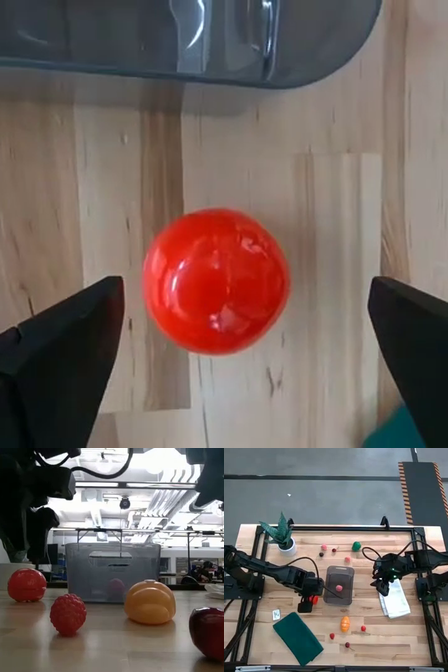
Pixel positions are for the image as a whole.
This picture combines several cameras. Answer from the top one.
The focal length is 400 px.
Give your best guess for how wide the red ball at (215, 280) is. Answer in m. 0.053 m.
